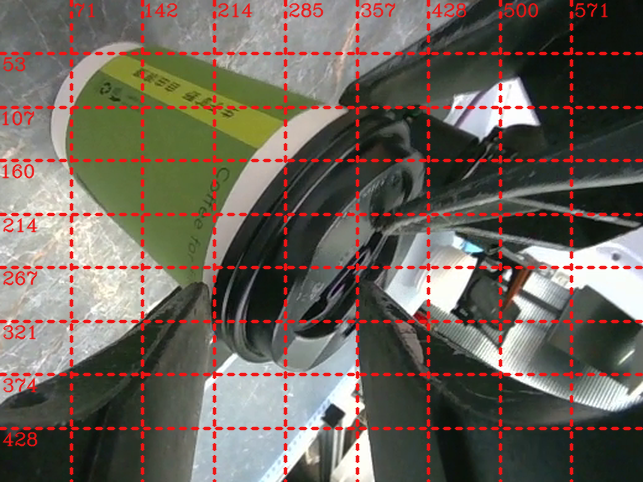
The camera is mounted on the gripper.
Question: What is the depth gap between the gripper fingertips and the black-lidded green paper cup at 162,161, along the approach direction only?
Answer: 3.4 cm.

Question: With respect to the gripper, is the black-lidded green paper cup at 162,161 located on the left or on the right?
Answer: Left.

